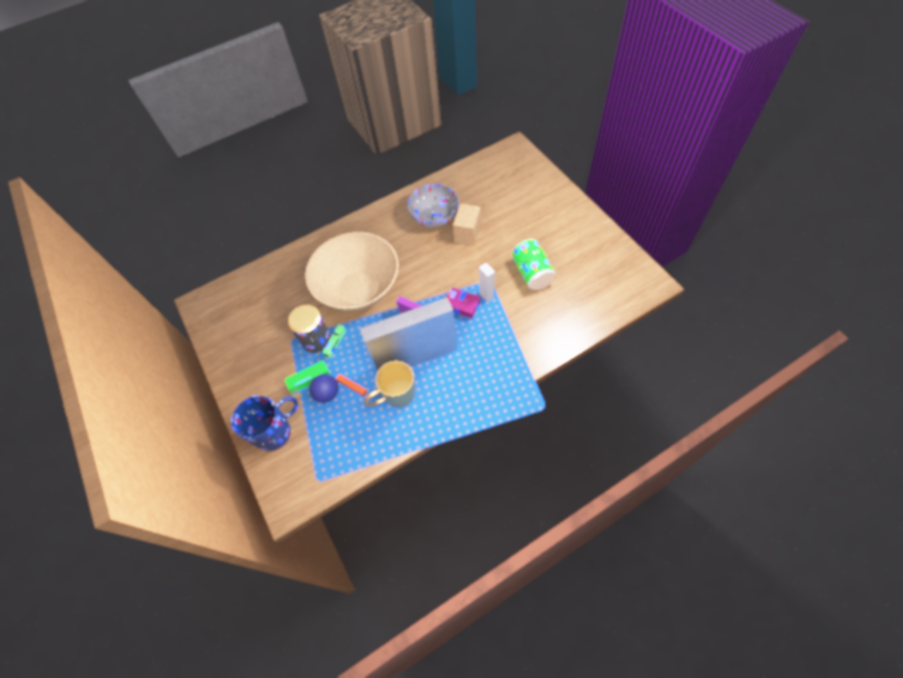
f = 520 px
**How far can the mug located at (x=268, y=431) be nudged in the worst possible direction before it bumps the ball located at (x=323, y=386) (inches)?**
~1.2 inches

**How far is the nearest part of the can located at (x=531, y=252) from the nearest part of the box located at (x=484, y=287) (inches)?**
~3.3 inches

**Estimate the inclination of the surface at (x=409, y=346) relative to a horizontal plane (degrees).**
~90°

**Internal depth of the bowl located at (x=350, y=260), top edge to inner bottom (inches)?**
~3.1 inches

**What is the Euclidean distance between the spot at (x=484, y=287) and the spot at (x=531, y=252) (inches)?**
~5.8 inches

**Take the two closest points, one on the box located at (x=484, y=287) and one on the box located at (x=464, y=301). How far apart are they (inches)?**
~0.5 inches

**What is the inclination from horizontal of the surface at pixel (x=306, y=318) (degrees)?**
~1°

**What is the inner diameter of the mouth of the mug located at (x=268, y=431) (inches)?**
~3.5 inches

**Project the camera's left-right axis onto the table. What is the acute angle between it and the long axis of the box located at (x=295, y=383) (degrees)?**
~28°

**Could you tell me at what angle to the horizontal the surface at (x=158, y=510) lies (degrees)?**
~90°

